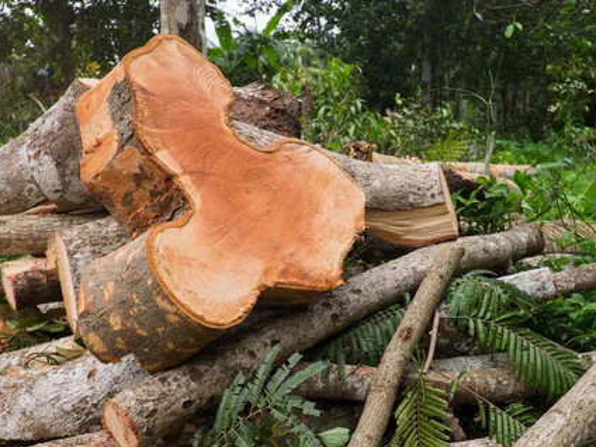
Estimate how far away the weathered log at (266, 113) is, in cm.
357.2
